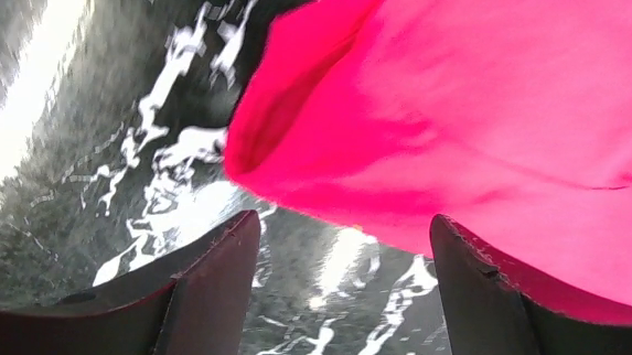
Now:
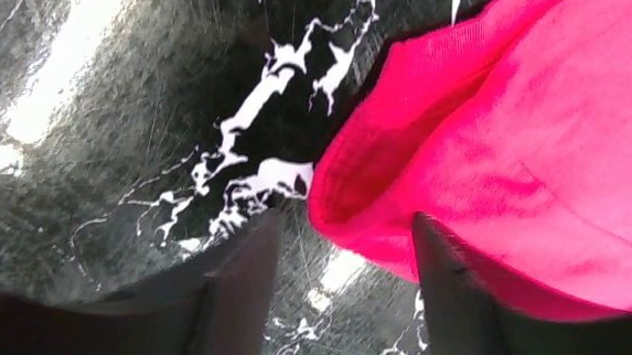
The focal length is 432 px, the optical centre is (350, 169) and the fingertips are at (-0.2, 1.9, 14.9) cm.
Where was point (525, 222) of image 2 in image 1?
[421, 158]
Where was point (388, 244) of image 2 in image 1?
[305, 191]
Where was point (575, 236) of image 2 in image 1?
[477, 169]
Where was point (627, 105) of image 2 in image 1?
[489, 49]
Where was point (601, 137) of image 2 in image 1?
[474, 78]
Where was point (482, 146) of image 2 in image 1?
[370, 97]
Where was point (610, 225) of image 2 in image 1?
[504, 155]
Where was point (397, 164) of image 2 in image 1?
[297, 121]
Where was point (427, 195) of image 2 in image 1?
[329, 145]
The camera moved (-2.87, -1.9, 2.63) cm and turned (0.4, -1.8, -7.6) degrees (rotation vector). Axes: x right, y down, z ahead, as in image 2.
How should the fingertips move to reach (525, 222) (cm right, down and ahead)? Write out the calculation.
In image 1: (421, 158)
Lens distortion: small
With the camera's turn undone = (421, 158) rotated by (-0.4, 1.8, 7.6) degrees = (436, 171)
Disparity in x = 436 - 525 = -89 px
Pixels from centre = 436 - 350 = 86 px
Depth = (focal length · move right - pixels from centre · move ahead) / disparity = (432 · (-2.87) - 86 · 2.63) / (-89) = (-1239.84 - 226.18) / (-89) = -1466.02 / (-89) = 16.5 cm
Right of the camera = (x - centre x) · depth / focal length = (525 - 350) · 16.5 / 432 = 6.7 cm
Down from the camera = (y - centre y) · depth / focal length = (222 - 169) · 16.5 / 432 = 2.0 cm
Offset = (right, down, depth) - fingertips = (6.7, 2.0, 16.5) - (-0.2, 1.9, 14.9) = (6.9, 0.1, 1.6) cm
Would closing now pinch that exact spot? no
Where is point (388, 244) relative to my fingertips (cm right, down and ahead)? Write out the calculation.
In image 1: (305, 191)
Lens distortion: small
With the camera's turn undone = (305, 191) rotated by (-0.4, 1.8, 7.6) degrees = (316, 189)
Disparity in x = 316 - 388 = -72 px
Pixels from centre = 316 - 350 = -34 px
Depth = (focal length · move right - pixels from centre · move ahead) / disparity = (432 · (-2.87) - (-34) · 2.63) / (-72) = (-1239.84 - (-89.42)) / (-72) = -1150.42 / (-72) = 16.0 cm
Right of the camera = (x - centre x) · depth / focal length = (388 - 350) · 16.0 / 432 = 1.4 cm
Down from the camera = (y - centre y) · depth / focal length = (244 - 169) · 16.0 / 432 = 2.8 cm
Offset = (right, down, depth) - fingertips = (1.4, 2.8, 16.0) - (-0.2, 1.9, 14.9) = (1.6, 0.9, 1.1) cm
Would closing now pinch that exact spot? maybe
